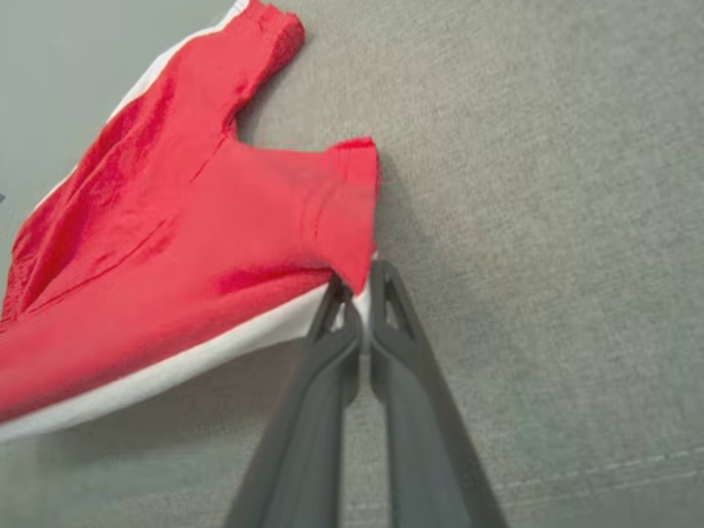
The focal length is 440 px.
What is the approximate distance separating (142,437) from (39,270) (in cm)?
16.9

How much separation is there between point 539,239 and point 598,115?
52mm

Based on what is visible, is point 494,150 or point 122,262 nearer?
point 494,150

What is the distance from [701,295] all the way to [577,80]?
0.091 metres

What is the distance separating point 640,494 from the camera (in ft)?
0.426

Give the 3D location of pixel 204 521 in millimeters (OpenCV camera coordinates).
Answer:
(-68, 119, 205)

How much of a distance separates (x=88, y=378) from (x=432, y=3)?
246mm

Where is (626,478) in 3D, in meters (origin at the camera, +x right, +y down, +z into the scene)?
(0.083, 0.065, 0.133)

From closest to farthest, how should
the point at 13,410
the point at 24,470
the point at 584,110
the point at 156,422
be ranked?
the point at 584,110, the point at 13,410, the point at 156,422, the point at 24,470

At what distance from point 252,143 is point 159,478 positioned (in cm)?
19.1

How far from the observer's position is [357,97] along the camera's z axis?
8.97 inches

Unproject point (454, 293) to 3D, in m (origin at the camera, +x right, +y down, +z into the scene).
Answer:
(0.039, 0.011, 0.168)

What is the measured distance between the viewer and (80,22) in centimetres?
72.0

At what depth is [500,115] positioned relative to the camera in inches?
7.07

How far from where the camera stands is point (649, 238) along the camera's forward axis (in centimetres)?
13.9

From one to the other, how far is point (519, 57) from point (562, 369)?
0.427 ft

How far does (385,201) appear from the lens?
0.640 ft

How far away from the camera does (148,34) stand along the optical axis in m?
0.748

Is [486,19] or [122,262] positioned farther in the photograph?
[122,262]

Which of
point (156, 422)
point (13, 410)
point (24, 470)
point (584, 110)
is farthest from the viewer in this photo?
point (24, 470)

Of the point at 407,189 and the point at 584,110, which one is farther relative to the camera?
the point at 407,189

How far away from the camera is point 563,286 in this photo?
0.149 metres

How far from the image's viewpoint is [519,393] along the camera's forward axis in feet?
0.492
